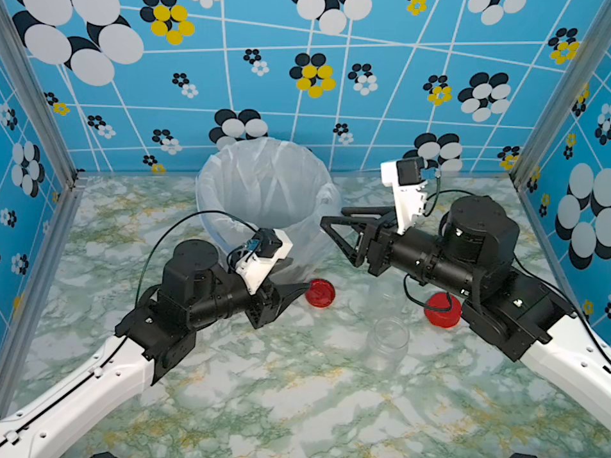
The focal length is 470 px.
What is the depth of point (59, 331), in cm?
96.0
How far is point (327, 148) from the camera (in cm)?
121.8
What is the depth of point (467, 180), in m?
1.22
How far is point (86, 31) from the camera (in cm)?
96.7
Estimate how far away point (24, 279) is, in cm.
106.8
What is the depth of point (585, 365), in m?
0.46
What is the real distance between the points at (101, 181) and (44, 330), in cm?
41.4
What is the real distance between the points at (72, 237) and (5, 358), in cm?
29.3
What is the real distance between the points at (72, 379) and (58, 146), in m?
0.82
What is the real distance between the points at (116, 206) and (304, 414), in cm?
66.3
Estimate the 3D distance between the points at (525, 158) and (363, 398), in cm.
75.4
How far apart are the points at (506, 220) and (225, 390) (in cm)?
59.9
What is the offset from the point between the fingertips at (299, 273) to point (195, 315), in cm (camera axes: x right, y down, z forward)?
-14.6, 4.2, -11.0
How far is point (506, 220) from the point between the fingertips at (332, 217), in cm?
22.9
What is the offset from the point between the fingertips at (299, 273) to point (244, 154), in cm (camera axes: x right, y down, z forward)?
-9.3, -20.9, 18.0
